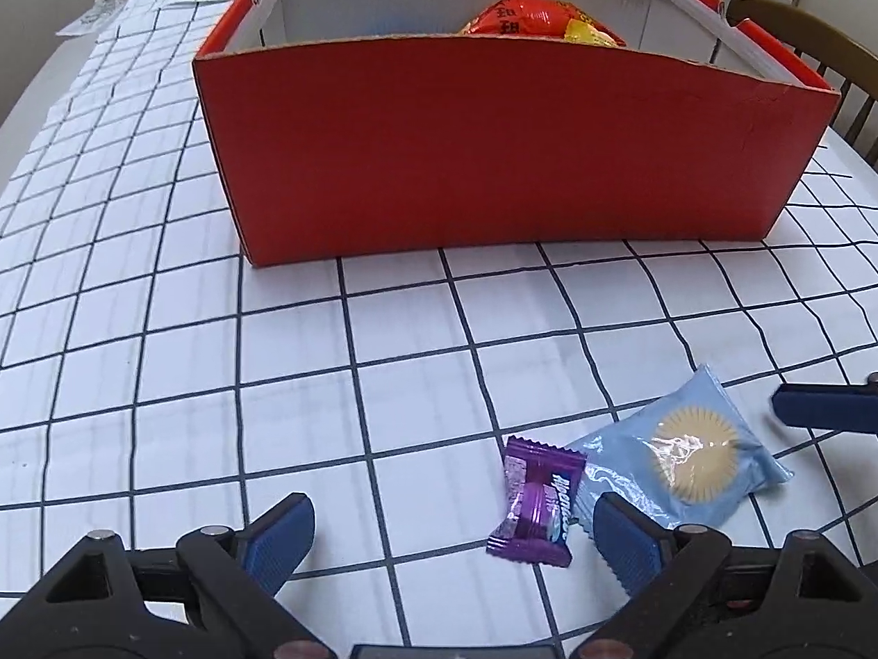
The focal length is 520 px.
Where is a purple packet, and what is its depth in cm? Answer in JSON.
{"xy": [542, 476], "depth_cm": 17.2}
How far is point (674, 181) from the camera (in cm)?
21.0
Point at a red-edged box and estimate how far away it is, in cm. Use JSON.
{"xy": [365, 128], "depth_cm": 16.9}
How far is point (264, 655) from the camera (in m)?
0.059
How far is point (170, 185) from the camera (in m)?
0.258
